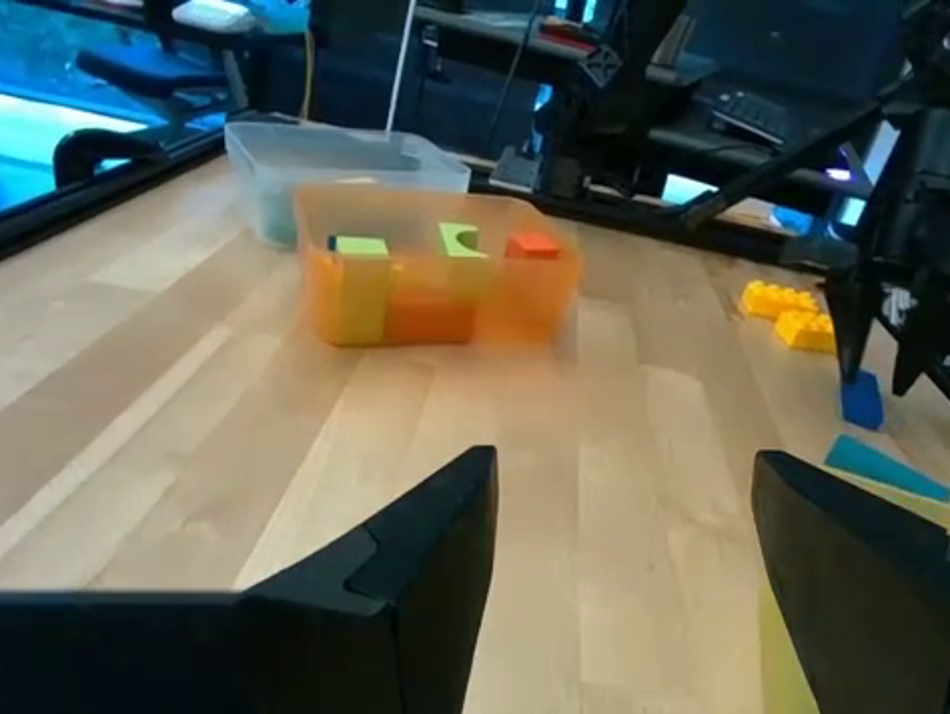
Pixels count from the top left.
Is the yellow brick seen at x=770, y=299 most distant from the left or right edge of the photo? left
Which side of the frame should the arm head for if it wants to touch the yellow brick seen at x=770, y=299: right or left? right
